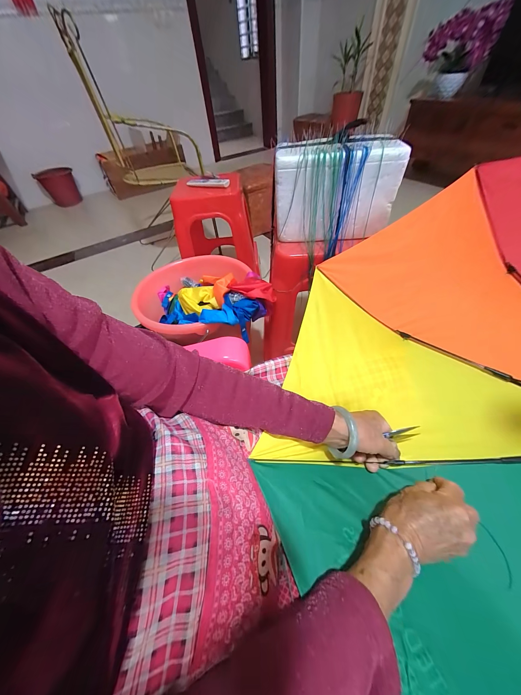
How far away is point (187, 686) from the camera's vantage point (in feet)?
0.570

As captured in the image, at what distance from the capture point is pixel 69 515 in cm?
15.6

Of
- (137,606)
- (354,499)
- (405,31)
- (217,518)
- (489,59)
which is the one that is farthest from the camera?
(405,31)

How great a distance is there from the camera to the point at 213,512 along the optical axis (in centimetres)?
22.4

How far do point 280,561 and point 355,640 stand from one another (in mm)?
102

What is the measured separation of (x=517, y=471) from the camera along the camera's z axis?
31.4cm

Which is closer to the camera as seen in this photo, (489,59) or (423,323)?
(423,323)

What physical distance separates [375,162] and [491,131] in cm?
149.6

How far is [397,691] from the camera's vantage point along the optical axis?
0.608ft

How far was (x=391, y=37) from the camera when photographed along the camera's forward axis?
1.505 meters

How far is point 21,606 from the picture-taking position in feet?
0.405

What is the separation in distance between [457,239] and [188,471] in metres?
0.582

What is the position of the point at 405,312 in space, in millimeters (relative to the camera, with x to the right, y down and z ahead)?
(285, -70, 466)

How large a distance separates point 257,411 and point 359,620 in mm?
202

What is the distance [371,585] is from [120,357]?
0.314 metres

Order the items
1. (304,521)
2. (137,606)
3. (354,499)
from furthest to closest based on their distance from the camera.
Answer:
(354,499) > (304,521) > (137,606)

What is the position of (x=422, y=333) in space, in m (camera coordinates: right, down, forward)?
(0.310, -0.026, 0.453)

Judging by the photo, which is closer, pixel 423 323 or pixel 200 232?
pixel 423 323

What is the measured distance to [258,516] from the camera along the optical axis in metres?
0.260

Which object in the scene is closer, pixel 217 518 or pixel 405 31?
pixel 217 518

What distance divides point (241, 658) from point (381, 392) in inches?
13.74

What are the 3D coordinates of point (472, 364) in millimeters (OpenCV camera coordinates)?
(357, 29, 398)

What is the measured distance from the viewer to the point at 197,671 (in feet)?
0.588
